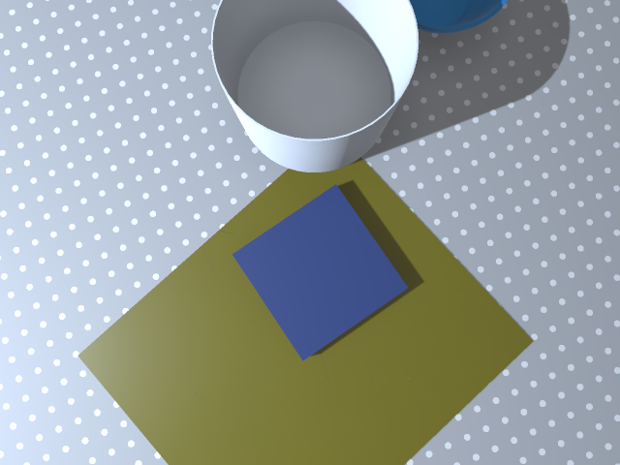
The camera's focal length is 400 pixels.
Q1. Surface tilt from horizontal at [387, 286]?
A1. Approximately 0 degrees

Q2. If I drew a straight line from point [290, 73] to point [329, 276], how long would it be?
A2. Approximately 16.8 cm

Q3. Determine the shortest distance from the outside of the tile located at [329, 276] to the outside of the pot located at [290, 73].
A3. Approximately 1.3 cm

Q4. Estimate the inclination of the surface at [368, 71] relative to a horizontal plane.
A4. Approximately 0 degrees

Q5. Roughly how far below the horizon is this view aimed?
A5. Approximately 85 degrees

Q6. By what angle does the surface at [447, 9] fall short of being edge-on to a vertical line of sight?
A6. Approximately 90 degrees

